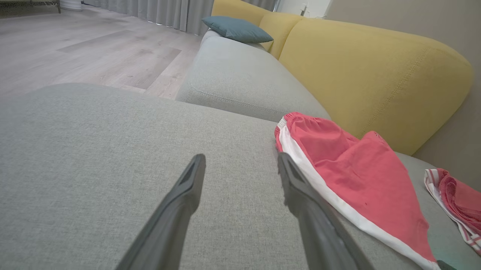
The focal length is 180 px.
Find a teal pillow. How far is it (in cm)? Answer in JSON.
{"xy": [236, 29], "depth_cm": 145.9}
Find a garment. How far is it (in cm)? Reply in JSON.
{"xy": [351, 167], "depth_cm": 29.3}
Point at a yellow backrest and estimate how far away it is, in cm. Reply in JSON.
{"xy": [388, 79], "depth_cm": 55.1}
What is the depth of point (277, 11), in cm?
292.4
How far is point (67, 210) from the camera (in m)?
0.155
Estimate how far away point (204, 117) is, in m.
0.354
